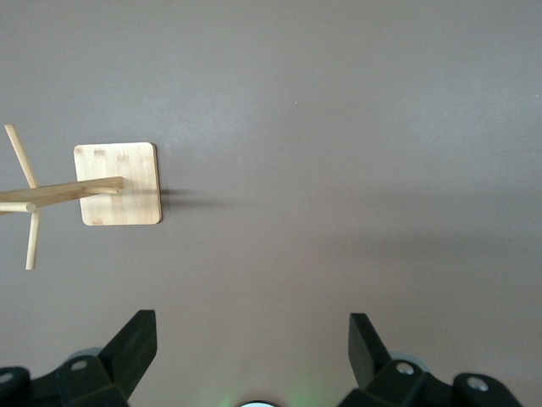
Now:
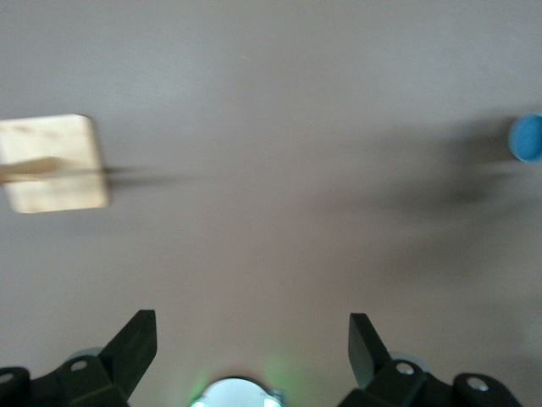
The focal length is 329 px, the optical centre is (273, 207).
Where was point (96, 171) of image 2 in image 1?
[154, 192]
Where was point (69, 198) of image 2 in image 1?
[126, 214]
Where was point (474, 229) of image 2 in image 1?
[501, 269]
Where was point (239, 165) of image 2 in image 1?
[281, 195]
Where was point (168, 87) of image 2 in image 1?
[225, 123]
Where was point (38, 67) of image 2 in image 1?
[118, 101]
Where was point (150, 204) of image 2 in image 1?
[197, 225]
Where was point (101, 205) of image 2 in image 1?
[153, 222]
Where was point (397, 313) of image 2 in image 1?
[423, 348]
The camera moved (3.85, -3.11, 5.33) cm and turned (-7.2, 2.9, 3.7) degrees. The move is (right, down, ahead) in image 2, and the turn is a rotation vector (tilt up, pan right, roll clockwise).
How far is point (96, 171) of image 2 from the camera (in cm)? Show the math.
In image 1: (154, 192)
Lens distortion: small
With the camera's turn undone = (154, 192) rotated by (7.2, -2.9, -3.7) degrees = (131, 158)
Disparity in x = 131 - 96 = 35 px
Pixels from centre = 131 - 273 = -142 px
Depth = (focal length * move right - pixels from centre * move ahead) / disparity = (329 * 3.85 - (-142) * 5.33) / 35 = (1266.65 - (-756.86)) / 35 = 2023.51 / 35 = 57.8 cm
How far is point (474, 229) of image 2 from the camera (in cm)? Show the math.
In image 1: (501, 269)
Lens distortion: small
With the camera's turn undone = (501, 269) rotated by (7.2, -2.9, -3.7) degrees = (477, 212)
Disparity in y = 212 - 229 = -17 px
Pixels from centre = 212 - 207 = 5 px
Depth = (focal length * move down - pixels from centre * move ahead) / disparity = (329 * (-3.11) - 5 * 5.33) / (-17) = (-1023.19 - 26.65) / (-17) = -1049.84 / (-17) = 61.8 cm
